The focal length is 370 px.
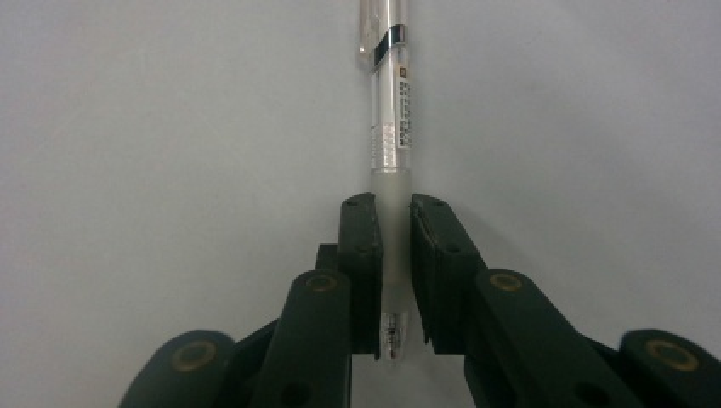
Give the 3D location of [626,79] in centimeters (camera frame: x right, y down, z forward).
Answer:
(8.0, -3.8, 11.0)

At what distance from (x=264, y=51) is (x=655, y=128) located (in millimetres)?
122

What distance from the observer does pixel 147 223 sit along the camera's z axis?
12.0cm

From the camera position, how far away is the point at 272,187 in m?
0.117

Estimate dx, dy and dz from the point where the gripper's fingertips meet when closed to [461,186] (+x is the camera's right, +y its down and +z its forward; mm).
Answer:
(22, -14, 0)

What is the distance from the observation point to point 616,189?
0.357ft

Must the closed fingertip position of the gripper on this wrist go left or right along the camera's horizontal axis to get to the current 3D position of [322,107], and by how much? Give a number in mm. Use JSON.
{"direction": "left", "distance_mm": 21}

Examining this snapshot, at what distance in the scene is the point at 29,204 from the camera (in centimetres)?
12.4

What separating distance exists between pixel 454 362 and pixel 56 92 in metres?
0.153

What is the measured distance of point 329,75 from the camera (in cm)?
11.7

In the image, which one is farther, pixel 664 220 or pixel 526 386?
pixel 664 220

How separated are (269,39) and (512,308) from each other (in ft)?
0.349

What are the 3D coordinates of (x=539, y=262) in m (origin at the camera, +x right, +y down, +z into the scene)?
(0.054, 0.017, 0.110)

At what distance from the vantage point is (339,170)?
0.116 metres

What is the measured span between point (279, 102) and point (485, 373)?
9.5cm

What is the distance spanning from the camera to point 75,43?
12.5 centimetres

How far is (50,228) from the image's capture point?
4.83 inches

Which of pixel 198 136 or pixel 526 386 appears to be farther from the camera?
pixel 198 136

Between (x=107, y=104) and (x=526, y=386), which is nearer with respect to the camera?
(x=526, y=386)

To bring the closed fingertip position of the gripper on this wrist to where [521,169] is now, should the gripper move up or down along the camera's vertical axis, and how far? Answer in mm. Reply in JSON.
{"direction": "up", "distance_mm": 19}

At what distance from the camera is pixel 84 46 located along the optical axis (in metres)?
0.124

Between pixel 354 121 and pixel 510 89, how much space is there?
0.160 feet

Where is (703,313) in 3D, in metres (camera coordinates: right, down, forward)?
(0.099, 0.031, 0.106)

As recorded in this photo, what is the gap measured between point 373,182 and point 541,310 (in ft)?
0.167

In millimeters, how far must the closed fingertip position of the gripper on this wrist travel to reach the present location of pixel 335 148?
31
